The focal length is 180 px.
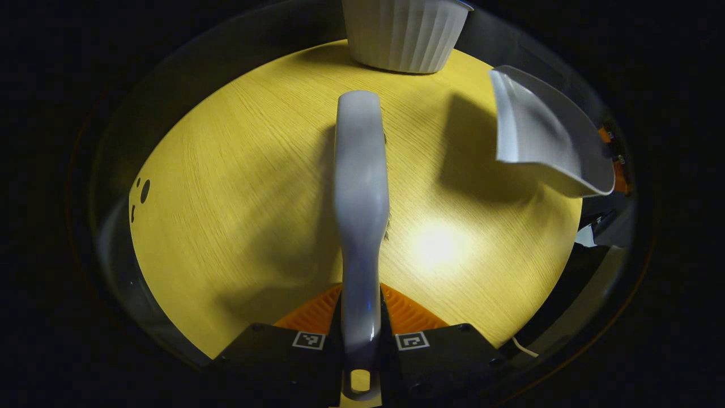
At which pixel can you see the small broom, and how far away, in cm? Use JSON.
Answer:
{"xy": [361, 187], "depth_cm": 10.8}

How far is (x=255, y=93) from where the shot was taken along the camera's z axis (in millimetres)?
200

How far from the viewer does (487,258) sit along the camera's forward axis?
15.5cm

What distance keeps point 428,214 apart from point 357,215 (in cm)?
8.9

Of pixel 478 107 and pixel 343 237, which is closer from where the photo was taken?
pixel 343 237

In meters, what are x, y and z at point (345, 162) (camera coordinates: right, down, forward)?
(-0.011, -0.033, 0.114)

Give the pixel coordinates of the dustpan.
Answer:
[543, 135]

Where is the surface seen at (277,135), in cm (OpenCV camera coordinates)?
(-9.9, -9.7, 18.2)

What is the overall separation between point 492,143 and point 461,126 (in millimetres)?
54

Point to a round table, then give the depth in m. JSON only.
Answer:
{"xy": [238, 187], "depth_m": 0.166}

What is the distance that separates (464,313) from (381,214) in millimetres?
163

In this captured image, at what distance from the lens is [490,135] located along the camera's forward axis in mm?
194

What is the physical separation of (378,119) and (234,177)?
6.64 inches

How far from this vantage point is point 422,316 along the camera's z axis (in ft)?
0.293

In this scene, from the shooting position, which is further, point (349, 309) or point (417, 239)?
point (417, 239)

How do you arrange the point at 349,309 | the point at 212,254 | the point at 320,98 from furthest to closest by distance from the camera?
the point at 320,98 → the point at 212,254 → the point at 349,309

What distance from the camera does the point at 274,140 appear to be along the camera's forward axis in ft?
0.590

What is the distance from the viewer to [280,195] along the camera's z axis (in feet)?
0.543

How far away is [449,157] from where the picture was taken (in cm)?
18.1

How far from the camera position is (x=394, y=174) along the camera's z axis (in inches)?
6.85
